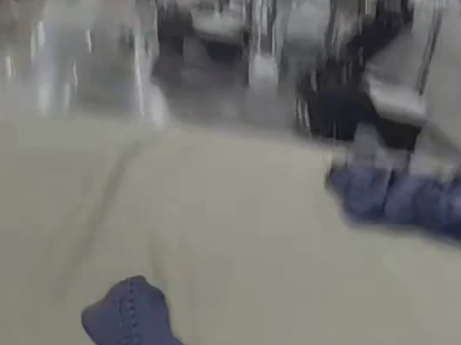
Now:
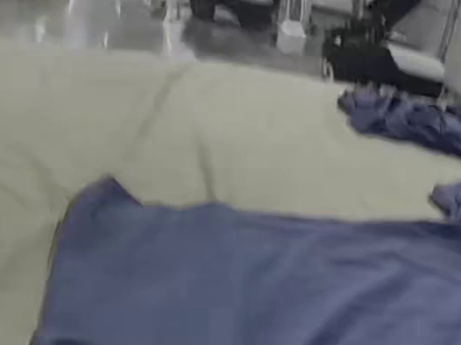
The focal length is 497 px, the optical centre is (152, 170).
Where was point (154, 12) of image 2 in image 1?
[123, 48]
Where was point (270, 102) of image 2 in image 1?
[245, 185]
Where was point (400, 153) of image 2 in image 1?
[403, 244]
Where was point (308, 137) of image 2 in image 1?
[295, 226]
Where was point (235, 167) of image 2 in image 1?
[200, 305]
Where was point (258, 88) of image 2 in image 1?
[231, 163]
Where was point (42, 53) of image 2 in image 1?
out of view
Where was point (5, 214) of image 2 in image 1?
out of view
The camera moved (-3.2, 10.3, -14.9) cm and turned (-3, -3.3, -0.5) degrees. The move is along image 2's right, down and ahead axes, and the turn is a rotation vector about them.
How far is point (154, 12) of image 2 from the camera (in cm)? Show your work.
Same point in image 1: (123, 48)
Lens distortion: too large to triangulate
Estimated depth ≈ 418.5 cm
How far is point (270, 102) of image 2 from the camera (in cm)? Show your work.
Same point in image 1: (245, 185)
Lens distortion: small
Corrected for the turn = (245, 185) rotated by (3, 3.3, 0.5) degrees = (275, 160)
Disparity in y = 160 - 102 = 58 px
Pixels from centre = 160 - 170 = -10 px
Depth = (focal length * move down - pixels from centre * move ahead) / disparity = (497 * 10.3 - (-10) * (-14.9)) / 58 = (5119.1 - 149) / 58 = 4970.1 / 58 = 85.7 cm
